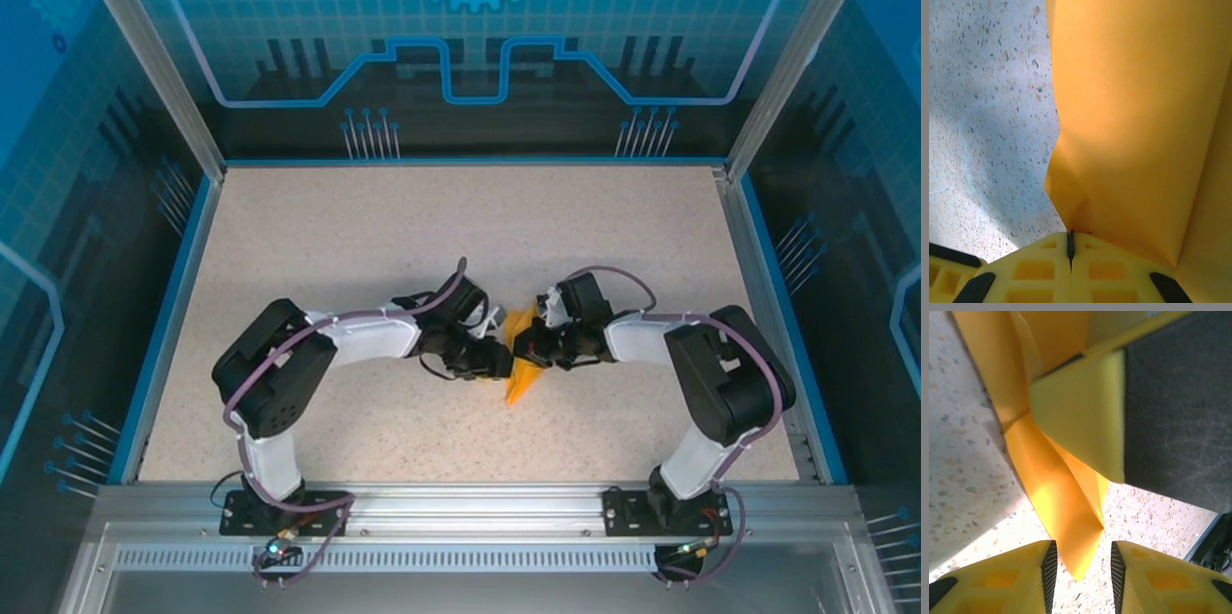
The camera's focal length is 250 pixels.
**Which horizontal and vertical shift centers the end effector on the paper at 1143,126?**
Right: 0.020 m / up: 0.048 m

